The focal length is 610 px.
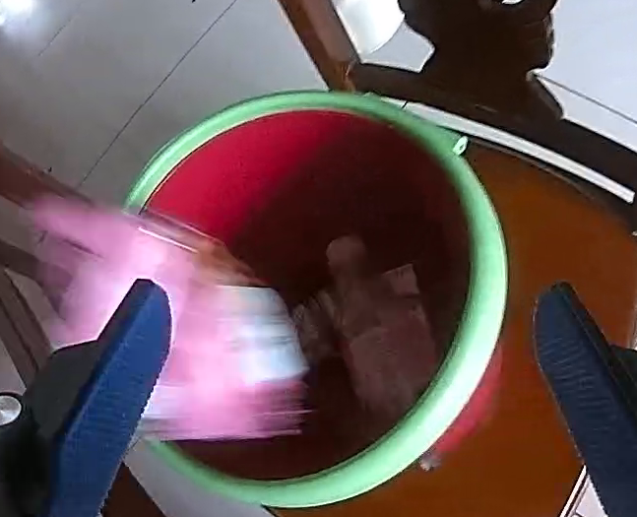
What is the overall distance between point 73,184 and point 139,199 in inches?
46.07

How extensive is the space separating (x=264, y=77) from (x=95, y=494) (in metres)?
1.28

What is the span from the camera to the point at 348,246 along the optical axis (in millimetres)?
456

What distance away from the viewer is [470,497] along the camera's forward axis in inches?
19.05

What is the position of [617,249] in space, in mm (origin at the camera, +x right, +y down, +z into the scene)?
(272, 1, 509)

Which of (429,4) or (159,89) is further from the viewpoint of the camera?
(159,89)

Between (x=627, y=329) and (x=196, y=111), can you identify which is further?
(x=196, y=111)

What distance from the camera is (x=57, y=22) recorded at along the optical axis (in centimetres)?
174.8

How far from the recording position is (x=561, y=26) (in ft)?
3.41

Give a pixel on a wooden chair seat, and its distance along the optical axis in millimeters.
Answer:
(556, 508), 457 millimeters

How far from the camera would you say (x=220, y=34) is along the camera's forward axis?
4.573 ft

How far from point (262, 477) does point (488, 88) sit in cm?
35.4

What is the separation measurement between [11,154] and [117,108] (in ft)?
2.13

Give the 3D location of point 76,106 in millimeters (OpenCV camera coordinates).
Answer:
(-672, -392, 1537)

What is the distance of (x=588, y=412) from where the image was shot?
8.9 centimetres

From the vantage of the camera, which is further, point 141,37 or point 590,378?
point 141,37

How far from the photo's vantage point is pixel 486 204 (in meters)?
0.30

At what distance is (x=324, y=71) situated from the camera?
0.59m
